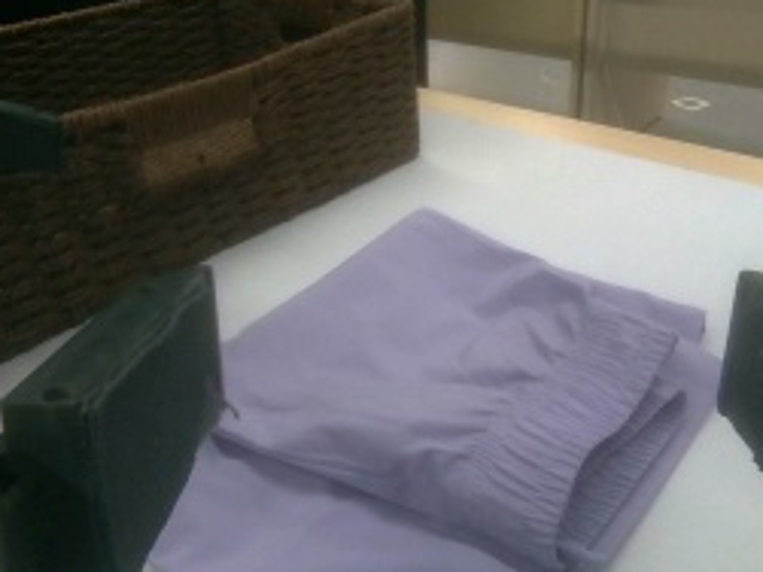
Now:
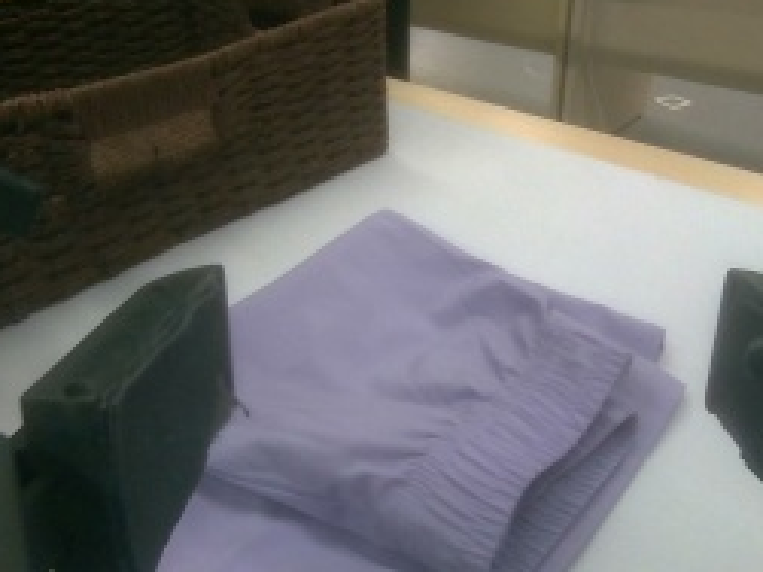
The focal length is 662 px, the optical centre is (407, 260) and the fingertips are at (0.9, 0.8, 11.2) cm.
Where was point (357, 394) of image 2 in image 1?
[410, 379]
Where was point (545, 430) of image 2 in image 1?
[598, 407]
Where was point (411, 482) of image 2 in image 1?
[474, 456]
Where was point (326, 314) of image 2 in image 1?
[374, 308]
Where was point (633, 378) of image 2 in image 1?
[678, 359]
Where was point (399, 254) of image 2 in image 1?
[441, 249]
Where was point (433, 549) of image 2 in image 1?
[498, 518]
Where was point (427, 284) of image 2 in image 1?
[470, 277]
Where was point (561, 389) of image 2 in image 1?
[610, 369]
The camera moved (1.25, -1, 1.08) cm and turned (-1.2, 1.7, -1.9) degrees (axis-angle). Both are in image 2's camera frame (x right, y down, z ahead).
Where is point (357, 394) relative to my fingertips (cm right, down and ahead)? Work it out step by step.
In image 1: (410, 379)
Lens distortion: small
Without the rotation = (410, 379) rotated by (1.2, -1.7, 1.9) degrees = (387, 364)
Shift in x = 387 − 357 = 30 px
Pixels from centre = 387 − 407 = -20 px
Depth = (focal length × move right − pixels from centre × move ahead) ÷ shift = (662 × 1.25 − (-20) × 1.08) ÷ 30 = (827.5 − (-21.6)) ÷ 30 = 849.1 ÷ 30 = 28.3 cm
Right of the camera = (x − centre x) × depth ÷ focal length = (357 − 407) × 28.3 ÷ 662 = -2.1 cm
Down from the camera = (y − centre y) × depth ÷ focal length = (394 − 260) × 28.3 ÷ 662 = 5.7 cm
Offset = (right, down, depth) − fingertips = (-2.1, 5.7, 28.3) − (0.9, 0.8, 11.2) = (-3.0, 4.9, 17.1) cm
If I closed now, would that point be between the fingertips? no
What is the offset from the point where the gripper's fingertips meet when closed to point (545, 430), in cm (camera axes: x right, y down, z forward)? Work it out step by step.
In image 1: (598, 407)
Lens distortion: small
Without the rotation = (598, 407) rotated by (1.2, -1.7, 1.9) degrees = (571, 397)
Shift in y = 397 − 430 = -33 px
Pixels from centre = 397 − 260 = 137 px
Depth = (focal length × move down − pixels from centre × move ahead) ÷ shift = (662 × (-1) − 137 × 1.08) ÷ (-33) = (-662 − 147.96) ÷ (-33) = -809.96 ÷ (-33) = 24.5 cm
Right of the camera = (x − centre x) × depth ÷ focal length = (545 − 407) × 24.5 ÷ 662 = 5.1 cm
Down from the camera = (y − centre y) × depth ÷ focal length = (430 − 260) × 24.5 ÷ 662 = 6.3 cm
Offset = (right, down, depth) − fingertips = (5.1, 6.3, 24.5) − (0.9, 0.8, 11.2) = (4.2, 5.5, 13.3) cm
If I closed now, would that point be between the fingertips? no
